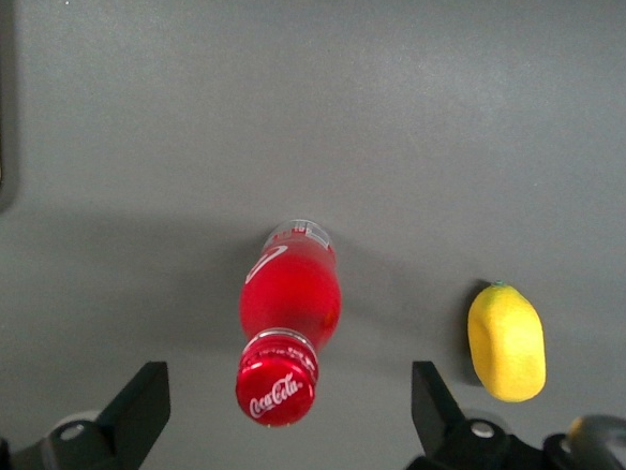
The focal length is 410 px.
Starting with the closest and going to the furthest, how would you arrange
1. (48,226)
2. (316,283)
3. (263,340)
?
(263,340)
(316,283)
(48,226)

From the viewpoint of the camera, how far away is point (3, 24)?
10.84 inches

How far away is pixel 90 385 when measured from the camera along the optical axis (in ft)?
1.093

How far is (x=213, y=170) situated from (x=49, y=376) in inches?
8.51

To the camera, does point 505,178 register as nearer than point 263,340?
No

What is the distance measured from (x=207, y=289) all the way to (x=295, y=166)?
115 millimetres

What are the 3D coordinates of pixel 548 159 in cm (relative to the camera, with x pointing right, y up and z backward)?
(17.2, 5.5, -30.0)

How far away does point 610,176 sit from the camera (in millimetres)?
303

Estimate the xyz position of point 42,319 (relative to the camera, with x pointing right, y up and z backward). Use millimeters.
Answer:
(-212, -66, -321)

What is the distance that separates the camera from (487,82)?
0.288 metres

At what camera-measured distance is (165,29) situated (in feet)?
0.910

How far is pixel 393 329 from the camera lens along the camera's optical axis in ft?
1.069

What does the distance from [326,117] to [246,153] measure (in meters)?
0.063

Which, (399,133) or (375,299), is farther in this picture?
(375,299)

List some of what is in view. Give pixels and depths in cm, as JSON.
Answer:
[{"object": "coke bottle", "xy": [287, 319], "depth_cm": 15.9}]

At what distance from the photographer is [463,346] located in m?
0.330

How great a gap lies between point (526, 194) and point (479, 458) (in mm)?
263

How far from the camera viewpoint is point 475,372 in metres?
0.335
